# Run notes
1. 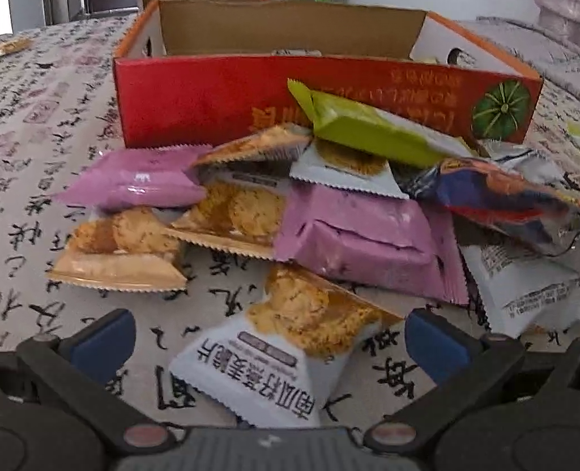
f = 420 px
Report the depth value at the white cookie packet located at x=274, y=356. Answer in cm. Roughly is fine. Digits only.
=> 14
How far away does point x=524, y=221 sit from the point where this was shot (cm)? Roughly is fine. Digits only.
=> 16
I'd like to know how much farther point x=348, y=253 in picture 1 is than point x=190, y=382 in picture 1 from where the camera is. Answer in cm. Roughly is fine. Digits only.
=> 4
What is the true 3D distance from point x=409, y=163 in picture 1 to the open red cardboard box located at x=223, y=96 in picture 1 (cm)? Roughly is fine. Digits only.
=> 12
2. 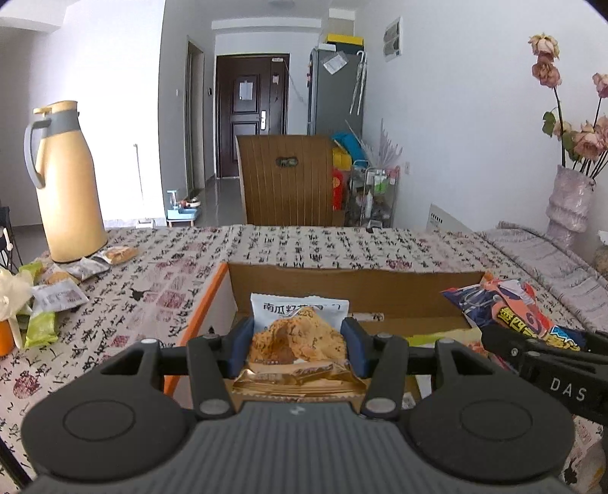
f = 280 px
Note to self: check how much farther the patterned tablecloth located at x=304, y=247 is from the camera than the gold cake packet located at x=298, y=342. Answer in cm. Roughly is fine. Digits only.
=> 39
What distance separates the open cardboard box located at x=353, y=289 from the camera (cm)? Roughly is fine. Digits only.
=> 32
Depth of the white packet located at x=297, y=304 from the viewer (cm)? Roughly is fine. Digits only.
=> 15
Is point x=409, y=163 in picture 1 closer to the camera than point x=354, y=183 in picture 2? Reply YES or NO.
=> YES
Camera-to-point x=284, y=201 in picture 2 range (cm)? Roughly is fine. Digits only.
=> 110
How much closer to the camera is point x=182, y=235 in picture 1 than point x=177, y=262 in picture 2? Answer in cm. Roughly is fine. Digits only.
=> 26
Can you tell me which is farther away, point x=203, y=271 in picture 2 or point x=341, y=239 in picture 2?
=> point x=341, y=239 in picture 2
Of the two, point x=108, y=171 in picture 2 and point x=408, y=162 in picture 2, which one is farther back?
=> point x=108, y=171 in picture 2
